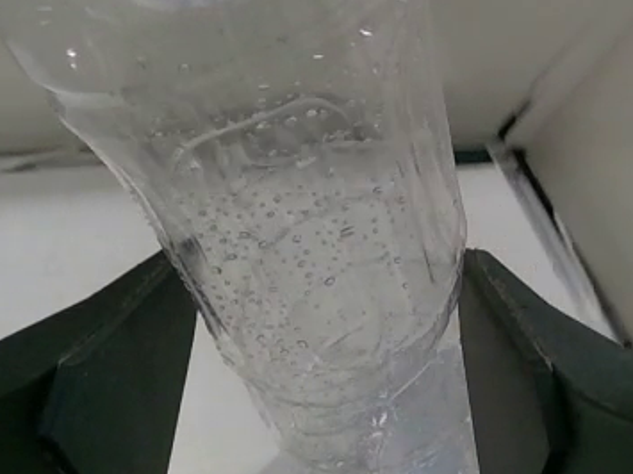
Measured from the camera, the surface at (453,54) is 30.5 inches away.
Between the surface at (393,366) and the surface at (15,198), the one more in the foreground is the surface at (393,366).
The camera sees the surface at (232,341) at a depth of 6.0 inches.
